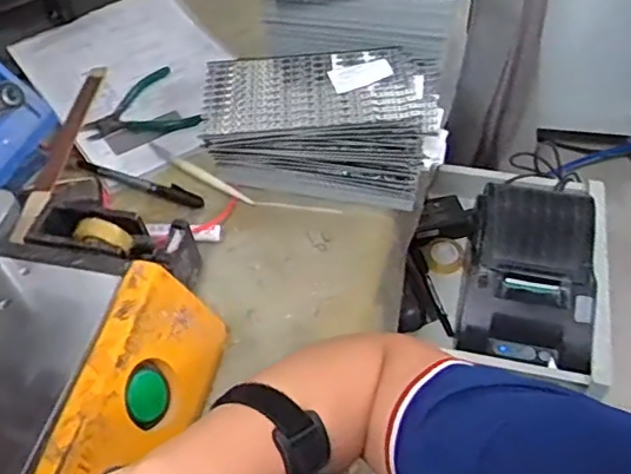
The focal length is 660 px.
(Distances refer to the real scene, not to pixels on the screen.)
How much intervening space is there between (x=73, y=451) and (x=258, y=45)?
0.528 metres

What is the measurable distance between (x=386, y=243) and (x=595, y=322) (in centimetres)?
24.5

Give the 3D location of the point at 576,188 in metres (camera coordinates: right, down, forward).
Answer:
(0.328, -0.062, 0.828)

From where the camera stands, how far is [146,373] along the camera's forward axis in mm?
467

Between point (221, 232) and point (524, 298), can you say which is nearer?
point (221, 232)

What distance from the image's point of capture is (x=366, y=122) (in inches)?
23.29

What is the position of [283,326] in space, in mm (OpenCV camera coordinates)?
(-26, 72, 535)

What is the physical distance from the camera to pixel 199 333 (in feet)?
1.658

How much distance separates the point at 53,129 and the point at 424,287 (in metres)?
0.459

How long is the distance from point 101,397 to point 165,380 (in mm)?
59

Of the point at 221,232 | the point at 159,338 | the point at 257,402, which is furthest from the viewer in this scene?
the point at 221,232

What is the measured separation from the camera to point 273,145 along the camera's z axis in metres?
0.612

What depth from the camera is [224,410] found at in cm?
35.3

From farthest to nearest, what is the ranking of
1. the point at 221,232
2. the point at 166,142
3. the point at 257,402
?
the point at 166,142
the point at 221,232
the point at 257,402

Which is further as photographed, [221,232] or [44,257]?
[221,232]

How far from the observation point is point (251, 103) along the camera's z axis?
0.621 metres

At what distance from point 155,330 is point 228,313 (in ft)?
0.297

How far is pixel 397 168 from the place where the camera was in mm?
602

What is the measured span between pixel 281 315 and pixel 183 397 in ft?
0.369

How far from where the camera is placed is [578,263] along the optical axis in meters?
0.698

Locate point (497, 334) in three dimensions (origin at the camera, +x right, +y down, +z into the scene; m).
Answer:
(0.202, 0.108, 0.730)

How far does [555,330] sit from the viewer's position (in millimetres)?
689

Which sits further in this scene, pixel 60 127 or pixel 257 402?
pixel 60 127
